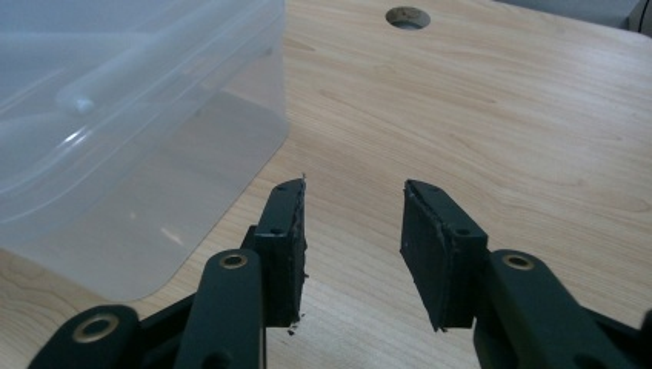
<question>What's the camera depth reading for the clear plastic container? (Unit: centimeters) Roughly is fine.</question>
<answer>about 13cm</answer>
